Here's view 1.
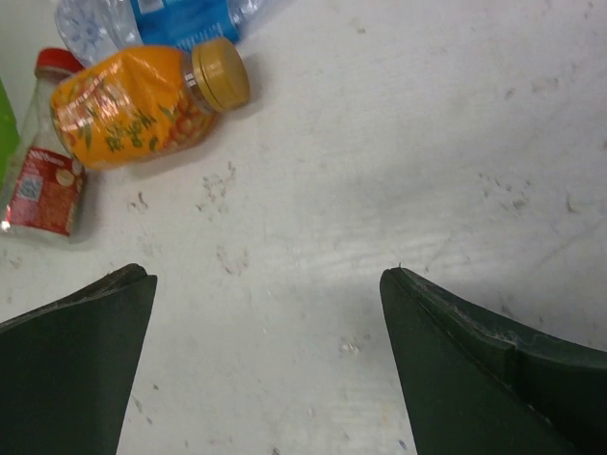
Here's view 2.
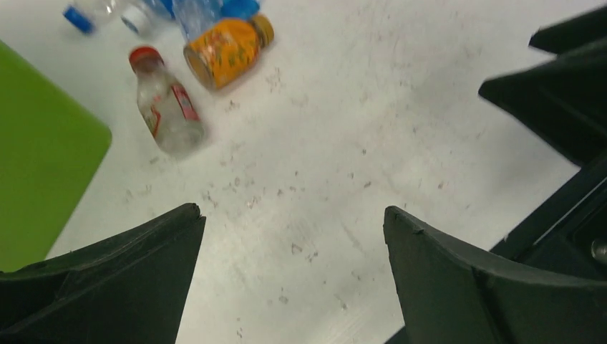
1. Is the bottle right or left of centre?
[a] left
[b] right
a
